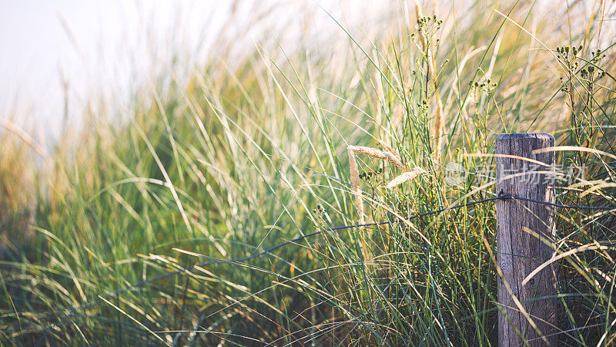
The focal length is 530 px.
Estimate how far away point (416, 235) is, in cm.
100.3
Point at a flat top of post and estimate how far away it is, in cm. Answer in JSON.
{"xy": [523, 136], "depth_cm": 89.7}
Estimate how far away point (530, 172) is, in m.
0.867
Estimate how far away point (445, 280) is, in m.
0.953
